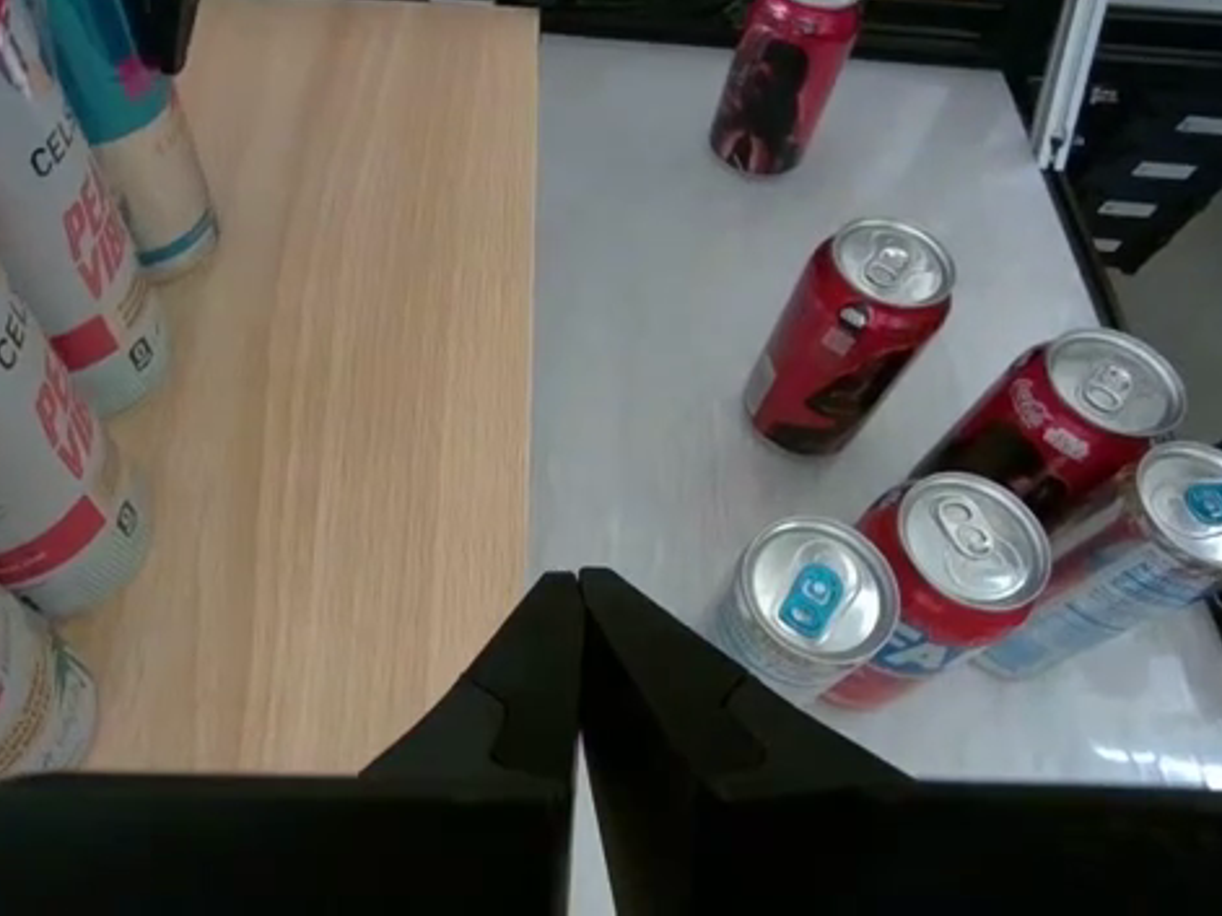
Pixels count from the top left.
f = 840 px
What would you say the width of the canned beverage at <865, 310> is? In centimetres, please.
Something like 6.0 cm.
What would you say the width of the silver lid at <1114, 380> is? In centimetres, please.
Something like 5.0 cm.
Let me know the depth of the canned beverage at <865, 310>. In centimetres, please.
Its depth is about 36.1 cm.
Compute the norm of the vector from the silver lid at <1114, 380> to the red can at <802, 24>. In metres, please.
The distance is about 0.271 m.
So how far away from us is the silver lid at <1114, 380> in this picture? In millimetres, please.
Looks like 339 mm.
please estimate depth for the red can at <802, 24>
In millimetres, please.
Its depth is about 481 mm.
